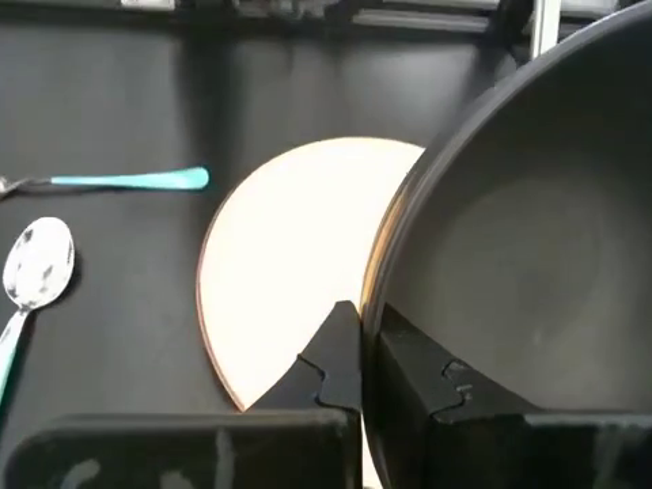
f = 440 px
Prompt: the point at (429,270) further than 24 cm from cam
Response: no

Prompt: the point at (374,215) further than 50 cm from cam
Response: no

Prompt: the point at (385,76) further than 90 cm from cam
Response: no

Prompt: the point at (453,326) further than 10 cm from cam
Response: yes

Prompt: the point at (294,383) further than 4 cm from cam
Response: yes

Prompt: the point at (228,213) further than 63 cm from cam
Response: no

